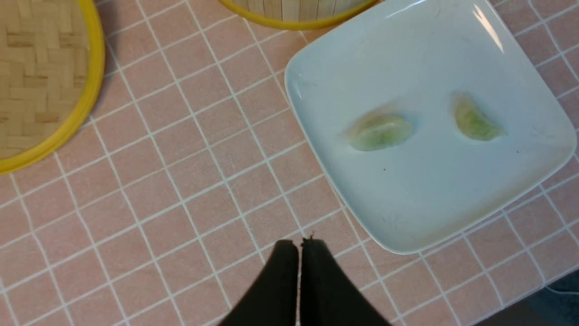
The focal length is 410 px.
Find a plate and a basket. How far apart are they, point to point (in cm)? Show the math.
Plate: pixel (421, 50), depth ~ 43.5 cm
Basket: pixel (294, 15), depth ~ 40.9 cm
Offset in the image plane ~ 13.7 cm
Depth offset = 43.5 - 40.9 = 2.6 cm
Straight-line distance = sqrt(offset in the image plane**2 + depth offset**2) = sqrt(13.7**2 + 2.6**2) = 13.9 cm
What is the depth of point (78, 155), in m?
0.419
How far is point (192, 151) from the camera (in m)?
0.420
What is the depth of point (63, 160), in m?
0.418
